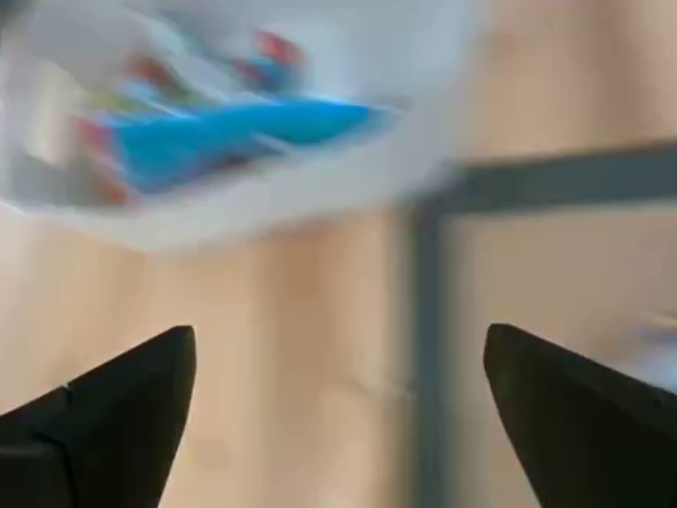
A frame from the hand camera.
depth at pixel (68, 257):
0.287m
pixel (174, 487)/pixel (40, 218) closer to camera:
Pixel (174, 487)
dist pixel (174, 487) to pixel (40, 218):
0.198m
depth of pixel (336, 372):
0.208m
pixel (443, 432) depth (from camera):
0.187m
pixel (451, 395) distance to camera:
0.190m
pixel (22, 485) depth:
0.048m
